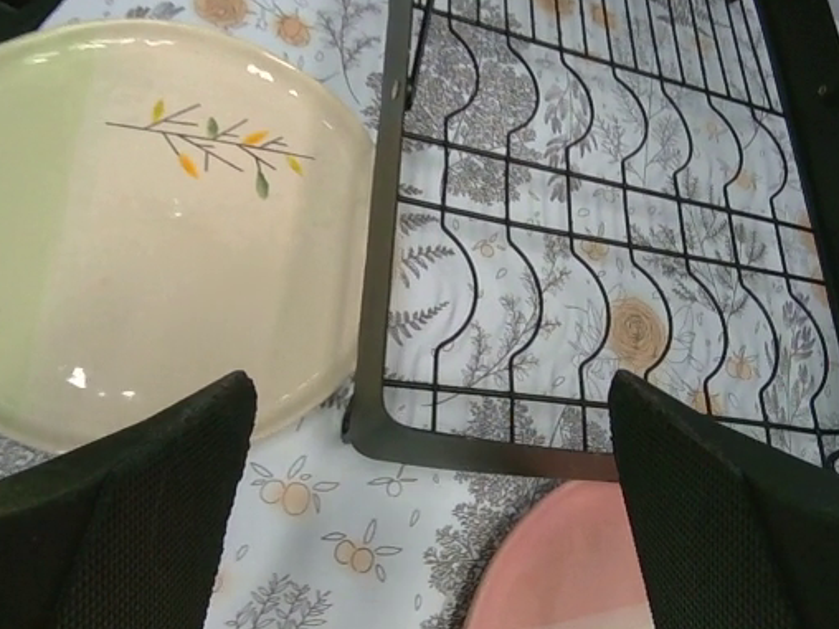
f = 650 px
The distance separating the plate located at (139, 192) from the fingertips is 19.8 cm.
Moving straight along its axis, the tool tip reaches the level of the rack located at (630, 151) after 25.0 cm.
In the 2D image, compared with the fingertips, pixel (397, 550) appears lower.
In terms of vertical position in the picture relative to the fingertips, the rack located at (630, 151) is further up.
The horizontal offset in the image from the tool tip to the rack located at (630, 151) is 12.1 cm right.
